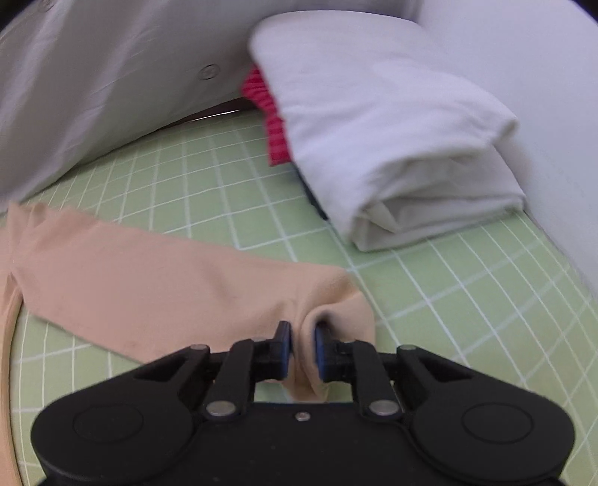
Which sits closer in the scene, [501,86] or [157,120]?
[501,86]

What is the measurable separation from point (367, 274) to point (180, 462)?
181mm

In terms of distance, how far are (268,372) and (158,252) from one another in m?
0.174

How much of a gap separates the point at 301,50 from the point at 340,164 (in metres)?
0.166

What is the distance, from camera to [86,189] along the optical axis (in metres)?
0.284

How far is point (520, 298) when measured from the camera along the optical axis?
7.29 inches

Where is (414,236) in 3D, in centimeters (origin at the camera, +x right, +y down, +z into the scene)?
(9.1, -1.8, 21.8)

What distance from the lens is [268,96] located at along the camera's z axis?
10.63 inches

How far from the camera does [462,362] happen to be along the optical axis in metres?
0.155

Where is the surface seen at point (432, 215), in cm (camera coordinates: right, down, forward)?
(10.8, -3.6, 21.6)

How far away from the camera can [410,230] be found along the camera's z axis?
21.6cm

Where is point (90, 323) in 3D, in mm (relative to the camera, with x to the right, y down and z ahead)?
(-168, 52, 165)

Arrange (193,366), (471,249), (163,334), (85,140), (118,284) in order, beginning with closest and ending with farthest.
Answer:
(193,366)
(163,334)
(118,284)
(471,249)
(85,140)

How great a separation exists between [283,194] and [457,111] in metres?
0.176

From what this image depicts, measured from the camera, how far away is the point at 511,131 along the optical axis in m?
0.178

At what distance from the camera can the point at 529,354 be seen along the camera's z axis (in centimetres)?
15.2

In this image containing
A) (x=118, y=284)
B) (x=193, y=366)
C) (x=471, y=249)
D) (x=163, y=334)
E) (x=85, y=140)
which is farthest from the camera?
(x=85, y=140)

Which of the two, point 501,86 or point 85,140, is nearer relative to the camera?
point 501,86

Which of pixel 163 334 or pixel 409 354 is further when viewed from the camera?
pixel 163 334

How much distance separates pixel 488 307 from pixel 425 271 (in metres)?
0.061

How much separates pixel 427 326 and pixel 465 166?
0.133m

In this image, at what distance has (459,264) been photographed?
0.208 meters

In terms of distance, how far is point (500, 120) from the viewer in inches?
6.68
